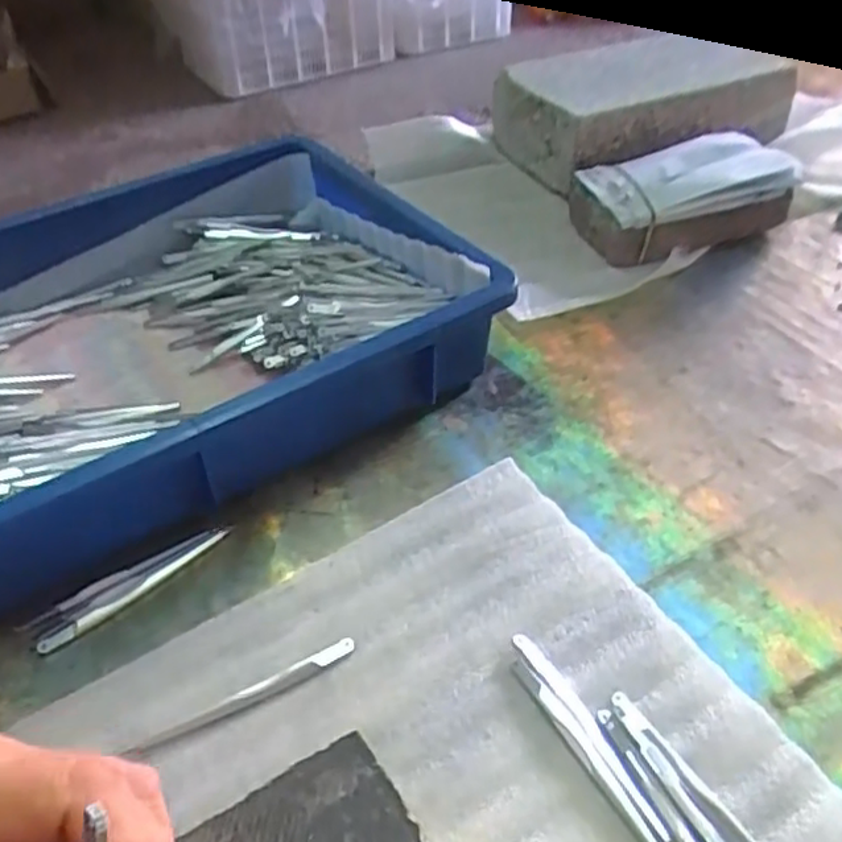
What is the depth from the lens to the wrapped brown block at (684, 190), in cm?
63.5
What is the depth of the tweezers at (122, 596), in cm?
41.3
